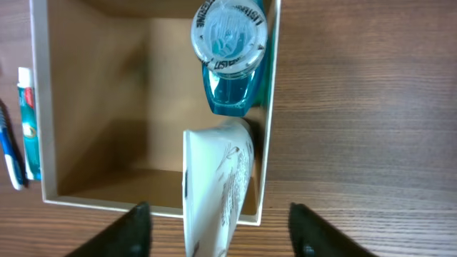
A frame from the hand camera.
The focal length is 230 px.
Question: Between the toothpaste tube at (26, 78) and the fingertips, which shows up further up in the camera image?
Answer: the toothpaste tube at (26, 78)

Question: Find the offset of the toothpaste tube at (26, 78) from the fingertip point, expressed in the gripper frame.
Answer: 234 millimetres to the left / 13 millimetres up / 193 millimetres forward

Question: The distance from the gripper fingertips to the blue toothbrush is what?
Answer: 345 millimetres

